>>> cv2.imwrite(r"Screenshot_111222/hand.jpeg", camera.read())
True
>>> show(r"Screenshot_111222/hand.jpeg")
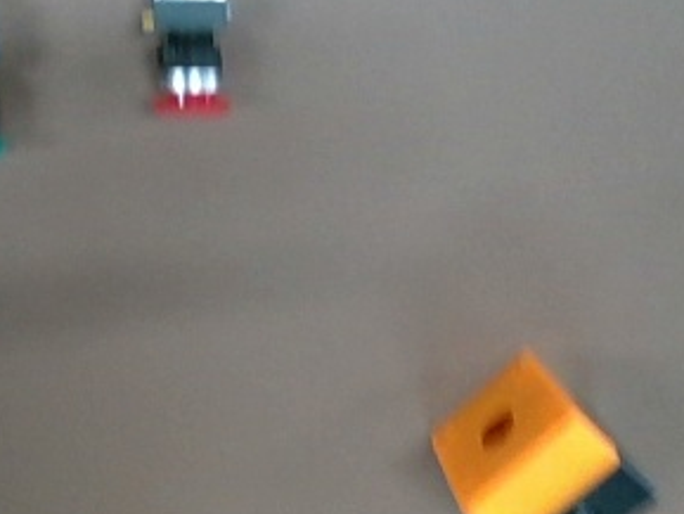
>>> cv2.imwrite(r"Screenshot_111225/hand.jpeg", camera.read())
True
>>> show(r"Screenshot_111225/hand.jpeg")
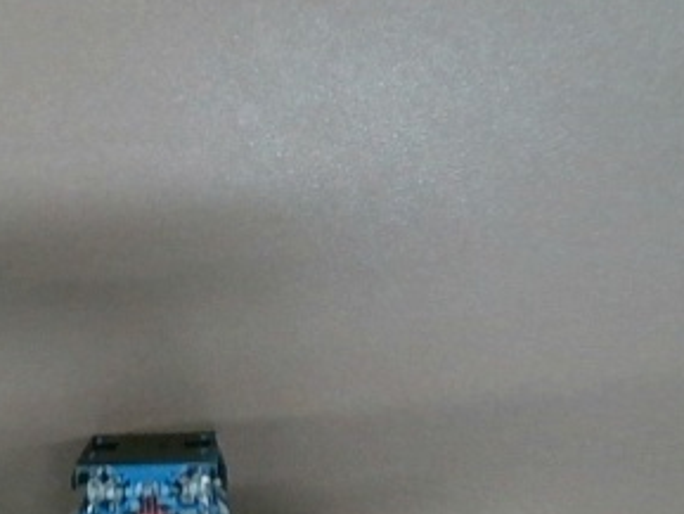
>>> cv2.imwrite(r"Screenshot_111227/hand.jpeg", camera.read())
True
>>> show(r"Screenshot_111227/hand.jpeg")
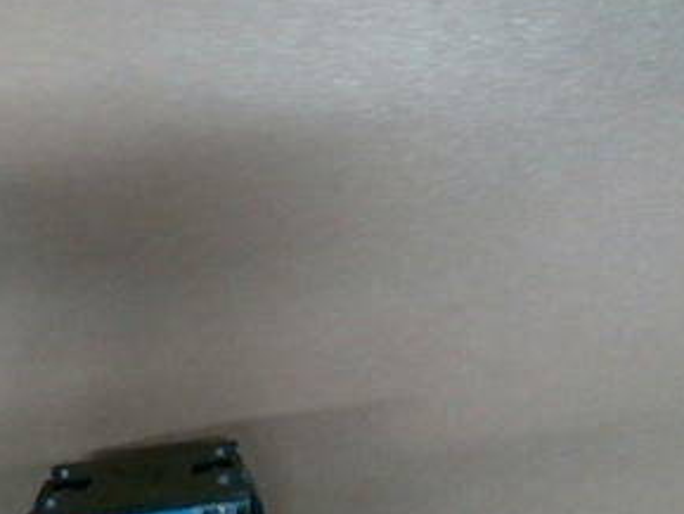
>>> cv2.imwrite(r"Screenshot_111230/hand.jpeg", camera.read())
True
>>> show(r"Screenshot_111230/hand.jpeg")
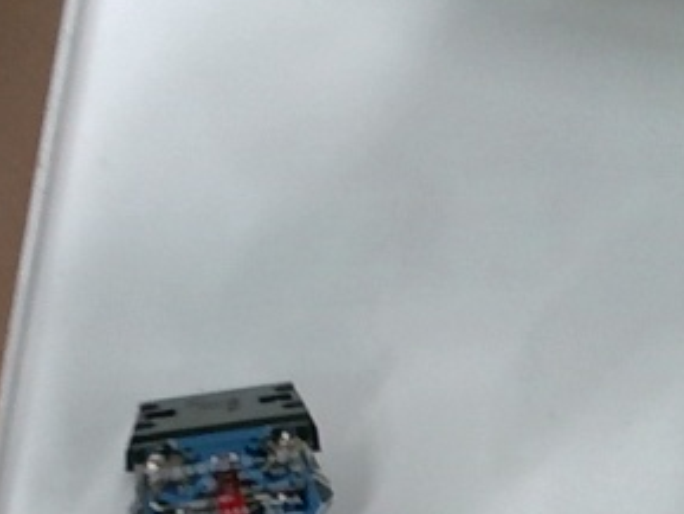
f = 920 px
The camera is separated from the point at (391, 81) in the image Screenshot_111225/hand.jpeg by 23 cm.
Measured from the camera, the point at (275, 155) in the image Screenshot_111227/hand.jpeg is 15 cm away.
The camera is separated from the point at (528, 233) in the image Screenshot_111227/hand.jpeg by 16 cm.
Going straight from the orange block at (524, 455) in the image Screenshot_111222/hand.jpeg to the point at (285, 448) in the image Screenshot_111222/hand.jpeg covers 13 cm.
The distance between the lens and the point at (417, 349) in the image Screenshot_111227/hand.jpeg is 16 cm.
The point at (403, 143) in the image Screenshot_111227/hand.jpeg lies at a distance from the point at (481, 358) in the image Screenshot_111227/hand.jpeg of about 4 cm.
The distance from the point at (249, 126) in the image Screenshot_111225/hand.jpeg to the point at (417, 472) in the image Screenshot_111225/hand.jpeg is 10 cm.
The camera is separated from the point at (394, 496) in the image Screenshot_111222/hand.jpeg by 52 cm.
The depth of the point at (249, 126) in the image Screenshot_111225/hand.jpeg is 23 cm.
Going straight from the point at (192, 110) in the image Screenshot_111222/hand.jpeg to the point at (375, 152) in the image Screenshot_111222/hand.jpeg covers 9 cm.
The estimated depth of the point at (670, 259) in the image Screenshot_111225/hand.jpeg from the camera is 24 cm.
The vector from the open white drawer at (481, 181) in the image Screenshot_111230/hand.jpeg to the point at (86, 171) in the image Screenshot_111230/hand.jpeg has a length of 9 cm.
